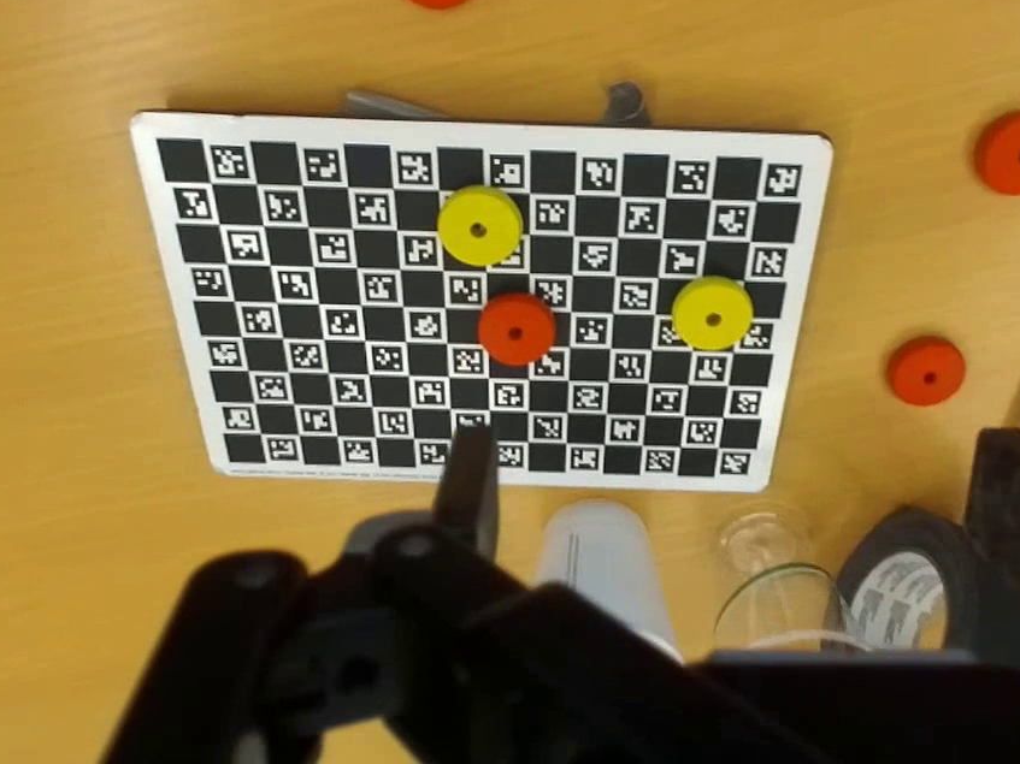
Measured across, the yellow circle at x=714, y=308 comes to 37 mm.
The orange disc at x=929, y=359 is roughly 37 mm across.
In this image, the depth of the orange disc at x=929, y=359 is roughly 438 mm.
